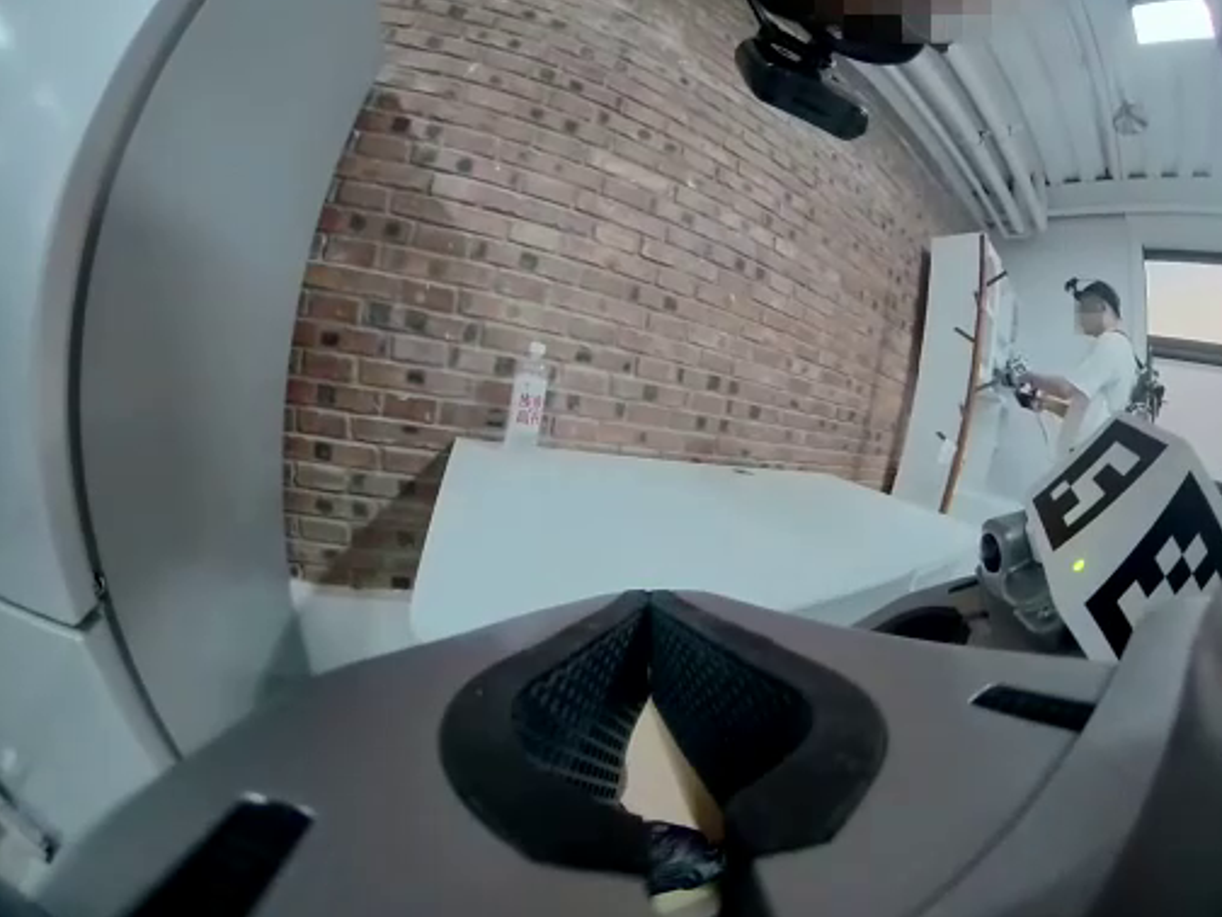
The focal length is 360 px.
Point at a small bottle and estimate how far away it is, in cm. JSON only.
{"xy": [527, 401], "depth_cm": 67.4}
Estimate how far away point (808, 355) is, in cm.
114.9
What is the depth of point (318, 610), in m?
0.608
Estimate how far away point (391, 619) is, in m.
0.687
